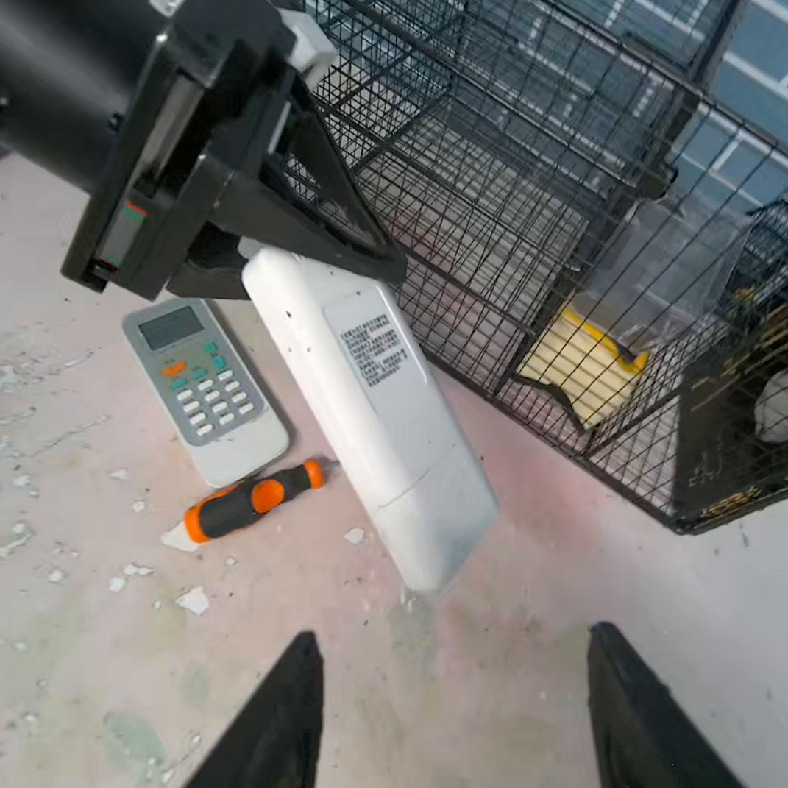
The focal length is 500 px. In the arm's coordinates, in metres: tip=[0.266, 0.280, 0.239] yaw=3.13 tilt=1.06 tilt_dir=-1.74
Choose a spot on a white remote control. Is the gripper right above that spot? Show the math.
White remote control: pixel (228, 421)
Where the gripper would land: (332, 691)
Gap right in the picture ≈ -0.084 m
Gap up in the picture ≈ 0.137 m
Picture right, in the arm's axes = (cos(yaw), sin(yaw)) = (cos(3.13), sin(3.13)) = (-1.000, 0.012)
Picture up, in the arm's axes = (-sin(yaw), cos(yaw)) = (-0.012, -1.000)
Move = gap right · picture right + gap up · picture up = -0.084 · (-1.000, 0.012) + 0.137 · (-0.012, -1.000) = (0.082, -0.138) m
Target = tip + move = (0.266, 0.280) + (0.082, -0.138) = (0.348, 0.142) m
Length of the move = √(0.082² + (-0.138)²) = 0.161 m
Lined up (within 0.02 m)? 0.161 ≥ 0.02, so no
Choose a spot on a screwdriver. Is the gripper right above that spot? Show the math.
Screwdriver: pixel (233, 507)
Where the gripper would land: (332, 691)
Gap right in the picture ≈ -0.068 m
Gap up in the picture ≈ 0.084 m
Picture right, in the arm's axes = (cos(yaw), sin(yaw)) = (cos(3.13), sin(3.13)) = (-1.000, 0.012)
Picture up, in the arm's axes = (-sin(yaw), cos(yaw)) = (-0.012, -1.000)
Move = gap right · picture right + gap up · picture up = -0.068 · (-1.000, 0.012) + 0.084 · (-0.012, -1.000) = (0.067, -0.085) m
Target = tip + move = (0.266, 0.280) + (0.067, -0.085) = (0.333, 0.195) m
Length of the move = √(0.067² + (-0.085)²) = 0.108 m
Lined up (within 0.02 m)? 0.108 ≥ 0.02, so no
